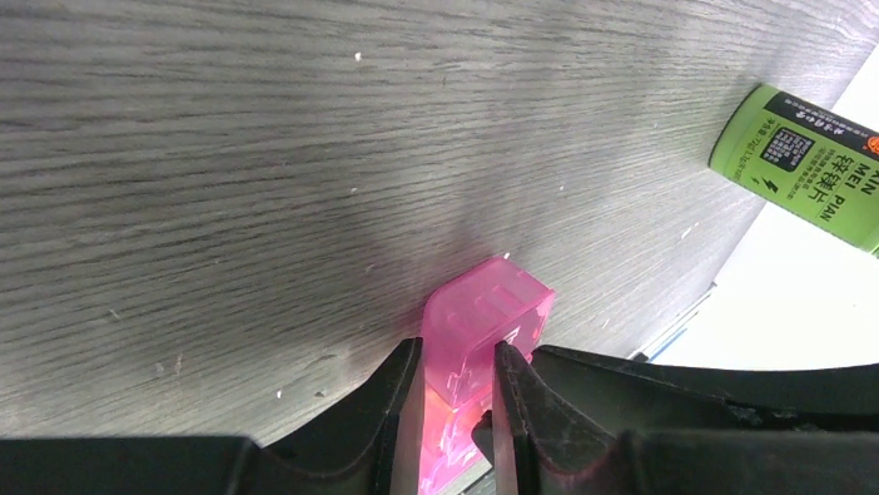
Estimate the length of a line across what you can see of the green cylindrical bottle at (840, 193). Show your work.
Actual span ≈ 4.8 cm
Edge pixels: (825, 230), (869, 129)
Span in pixels = √((869 − 825)² + (230 − 129)²) = 110 px
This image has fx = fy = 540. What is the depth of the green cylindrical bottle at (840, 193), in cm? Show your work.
Distance from the camera = focal length × actual span / span in pixels = 540 × 4.8 / 110 = 23.6 cm
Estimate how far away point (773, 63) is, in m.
0.269
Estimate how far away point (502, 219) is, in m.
0.156
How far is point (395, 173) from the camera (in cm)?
11.0
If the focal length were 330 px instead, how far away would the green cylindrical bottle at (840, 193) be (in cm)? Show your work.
Distance from the camera = focal length × actual span / span in pixels = 330 × 4.8 / 110 = 14.4 cm
